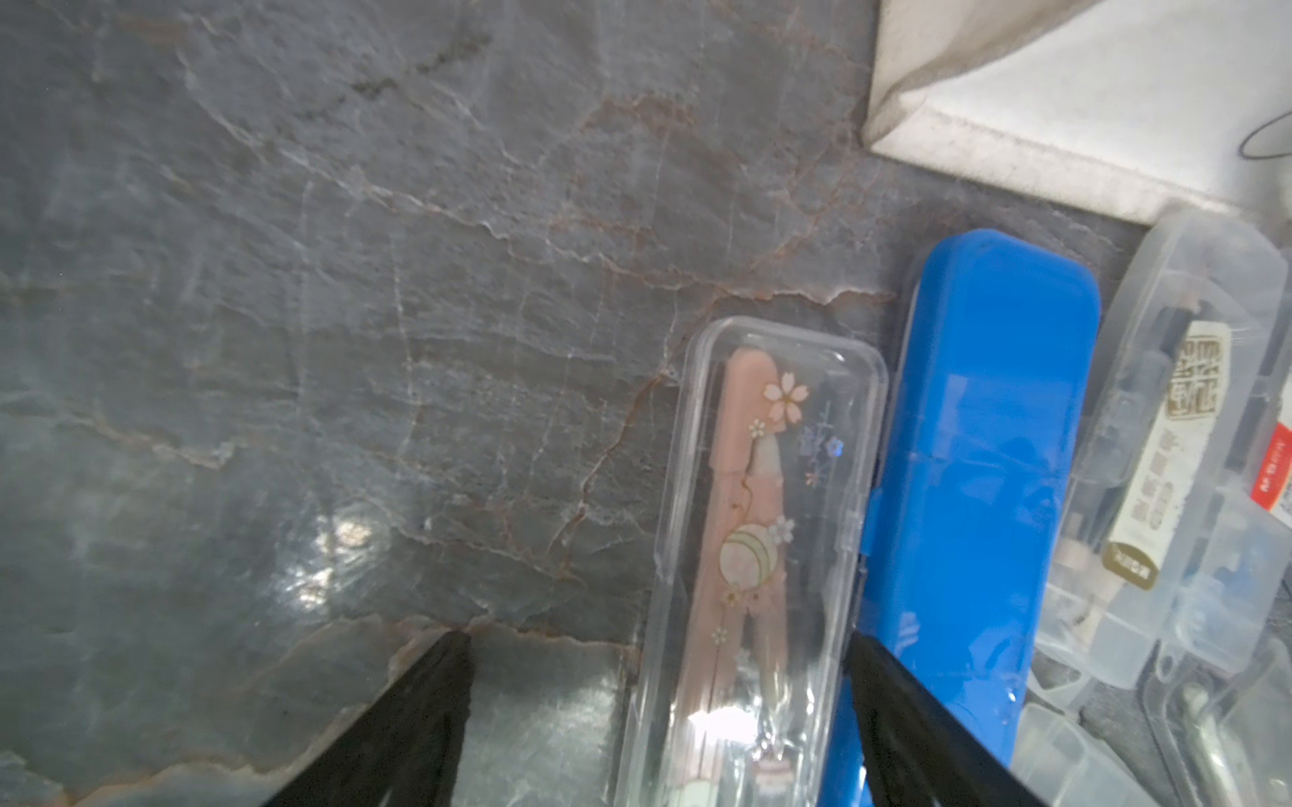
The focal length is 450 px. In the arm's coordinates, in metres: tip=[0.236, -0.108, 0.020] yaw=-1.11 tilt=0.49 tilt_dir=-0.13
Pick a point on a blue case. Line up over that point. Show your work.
Blue case: pixel (978, 475)
Where the gripper would land: (643, 623)
Error right in the image ≈ 0.078 m
Error up in the image ≈ 0.031 m
Image right, in the arm's axes = (cos(yaw), sin(yaw)) = (cos(-1.11), sin(-1.11)) = (0.445, -0.896)
Image up, in the arm's axes = (-sin(yaw), cos(yaw)) = (0.896, 0.445)
Move = error right * image right + error up * image up = 0.078 * (0.445, -0.896) + 0.031 * (0.896, 0.445) = (0.062, -0.056) m
New position = tip + move = (0.236, -0.108) + (0.062, -0.056) = (0.298, -0.164) m
Length of the move = sqrt(0.062^2 + (-0.056)^2) = 0.084 m
Lined up to begin with (within 0.02 m)? 0.084 >= 0.02, so no
